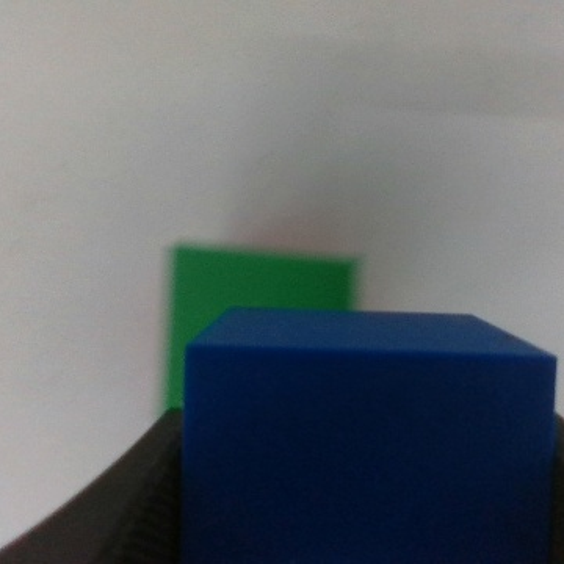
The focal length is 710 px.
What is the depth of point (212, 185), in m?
0.288
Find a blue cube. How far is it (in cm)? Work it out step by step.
Location: (367, 456)
Endpoints: (184, 436), (553, 436)
Span in pixels = 553 - 184 = 369 px
True span ~ 5.2 cm
Depth = focal length * true span / span in pixels = 710 * 5.2 / 369 = 10.0 cm
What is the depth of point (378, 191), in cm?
29.0
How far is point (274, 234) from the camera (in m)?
0.288
